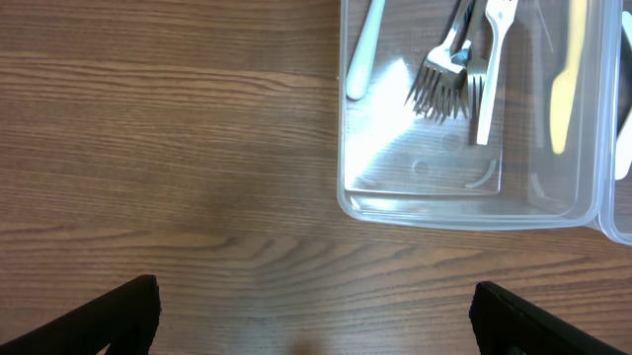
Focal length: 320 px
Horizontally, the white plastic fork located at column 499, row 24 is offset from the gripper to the right.
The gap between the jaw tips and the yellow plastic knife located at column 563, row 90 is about thirty-five centimetres.
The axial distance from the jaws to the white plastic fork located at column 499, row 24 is twenty-six centimetres.
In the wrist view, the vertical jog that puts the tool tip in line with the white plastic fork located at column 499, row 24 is seven centimetres up.
